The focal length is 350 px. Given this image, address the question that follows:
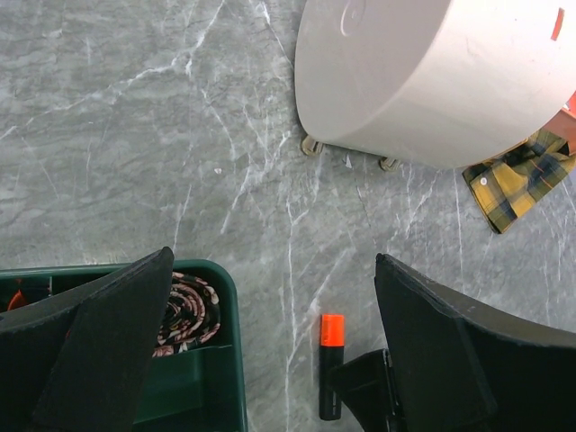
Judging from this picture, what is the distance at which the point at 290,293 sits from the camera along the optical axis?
0.379 meters

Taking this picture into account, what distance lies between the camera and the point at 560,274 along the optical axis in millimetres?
646

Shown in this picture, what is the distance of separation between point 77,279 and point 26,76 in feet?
0.669

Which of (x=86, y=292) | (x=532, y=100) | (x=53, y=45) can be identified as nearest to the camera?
(x=86, y=292)

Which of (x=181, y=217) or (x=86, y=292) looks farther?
(x=181, y=217)

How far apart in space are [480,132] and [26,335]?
35.5cm

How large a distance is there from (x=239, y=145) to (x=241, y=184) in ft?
0.147

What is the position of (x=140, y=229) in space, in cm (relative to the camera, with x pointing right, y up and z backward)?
(-13.4, -1.0, -32.2)

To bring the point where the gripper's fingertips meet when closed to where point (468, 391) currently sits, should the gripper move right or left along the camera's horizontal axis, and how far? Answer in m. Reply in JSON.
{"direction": "right", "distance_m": 0.044}

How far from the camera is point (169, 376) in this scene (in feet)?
0.997

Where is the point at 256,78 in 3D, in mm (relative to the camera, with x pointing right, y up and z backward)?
(-36, 167, -420)

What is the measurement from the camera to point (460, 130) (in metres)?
0.313

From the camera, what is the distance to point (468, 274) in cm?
52.4

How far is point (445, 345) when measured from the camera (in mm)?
83

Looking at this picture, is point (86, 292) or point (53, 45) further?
point (53, 45)

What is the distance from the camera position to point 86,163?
31.3cm

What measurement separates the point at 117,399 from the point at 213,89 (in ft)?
1.145

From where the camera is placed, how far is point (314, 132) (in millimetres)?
372

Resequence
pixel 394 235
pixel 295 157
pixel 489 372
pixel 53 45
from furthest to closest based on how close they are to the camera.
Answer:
pixel 394 235
pixel 295 157
pixel 53 45
pixel 489 372

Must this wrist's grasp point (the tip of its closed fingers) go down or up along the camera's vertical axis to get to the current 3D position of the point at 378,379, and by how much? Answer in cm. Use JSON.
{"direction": "down", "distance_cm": 11.3}

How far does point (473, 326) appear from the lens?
0.073m

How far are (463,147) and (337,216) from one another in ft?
0.517

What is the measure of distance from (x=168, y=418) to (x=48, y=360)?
263 millimetres

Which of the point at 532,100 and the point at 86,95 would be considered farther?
the point at 86,95

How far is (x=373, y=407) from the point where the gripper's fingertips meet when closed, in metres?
0.207

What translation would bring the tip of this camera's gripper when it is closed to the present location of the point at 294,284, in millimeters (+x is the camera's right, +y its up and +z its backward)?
(15, -55, -235)

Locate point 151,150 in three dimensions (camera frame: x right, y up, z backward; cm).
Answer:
(-13.2, 6.6, -34.2)
